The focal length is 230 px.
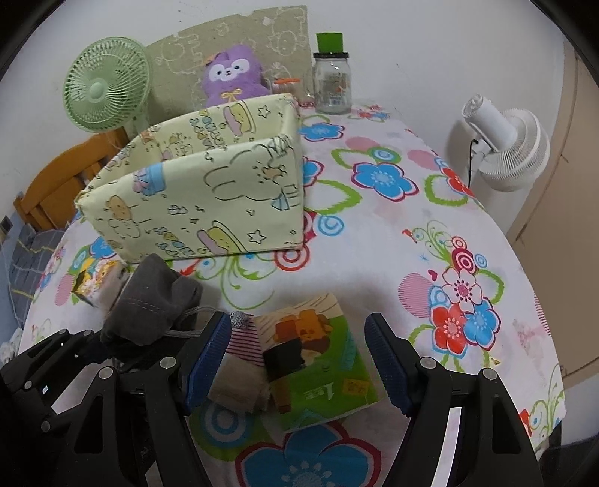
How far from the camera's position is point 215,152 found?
12.2 centimetres

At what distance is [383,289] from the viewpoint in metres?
0.161

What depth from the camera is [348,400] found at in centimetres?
9.4

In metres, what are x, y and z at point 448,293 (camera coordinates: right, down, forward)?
(0.117, 0.038, 0.151)

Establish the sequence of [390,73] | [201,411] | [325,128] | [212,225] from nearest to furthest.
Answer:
[201,411] → [212,225] → [325,128] → [390,73]

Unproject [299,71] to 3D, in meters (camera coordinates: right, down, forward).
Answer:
(0.001, -0.430, 0.461)

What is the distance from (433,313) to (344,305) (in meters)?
0.069

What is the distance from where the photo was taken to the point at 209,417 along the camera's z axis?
0.357 feet

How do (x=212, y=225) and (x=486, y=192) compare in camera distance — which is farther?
(x=486, y=192)

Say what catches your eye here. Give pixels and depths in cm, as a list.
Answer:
- rolled striped sock (242, 360): 13.5 cm
- green tissue pack (322, 360): 10.9 cm
- pouch (157, 295): 11.1 cm

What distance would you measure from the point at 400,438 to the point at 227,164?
0.639 ft

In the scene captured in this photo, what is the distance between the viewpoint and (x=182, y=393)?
0.189 ft

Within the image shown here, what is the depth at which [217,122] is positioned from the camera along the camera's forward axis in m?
0.235

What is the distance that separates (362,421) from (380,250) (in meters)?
0.132

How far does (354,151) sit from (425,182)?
0.109 metres

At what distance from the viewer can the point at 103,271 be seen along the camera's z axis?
17.0cm

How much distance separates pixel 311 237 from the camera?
20.2cm

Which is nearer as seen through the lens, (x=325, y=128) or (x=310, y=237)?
(x=310, y=237)
